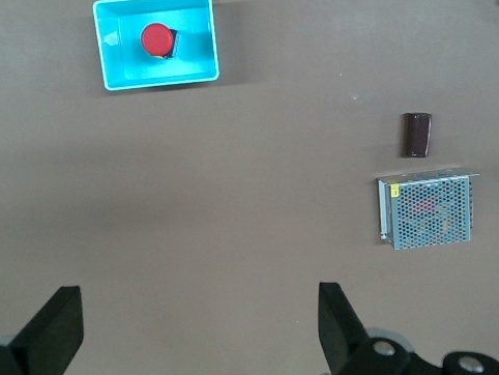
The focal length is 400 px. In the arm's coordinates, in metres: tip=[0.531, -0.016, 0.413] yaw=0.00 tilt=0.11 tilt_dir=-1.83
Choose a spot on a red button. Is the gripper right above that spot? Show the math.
Red button: at (156, 34)
Spot straight below the gripper: (228, 128)
Error right in the picture ≈ -0.082 m
Error up in the picture ≈ 0.129 m
Picture right, in the arm's axes = (cos(yaw), sin(yaw)) = (cos(0.00), sin(0.00)) = (1.000, 0.000)
Picture up, in the arm's axes = (-sin(yaw), cos(yaw)) = (0.000, 1.000)
Move = error right × picture right + error up × picture up = -0.082 × (1.000, 0.000) + 0.129 × (0.000, 1.000) = (-0.082, 0.129) m
Goal = tip + move = (0.531, -0.016) + (-0.082, 0.129) = (0.449, 0.113) m
Length of the move = √((-0.082)² + 0.129²) = 0.153 m
Lined up (within 0.02 m)? 0.153 ≥ 0.02, so no
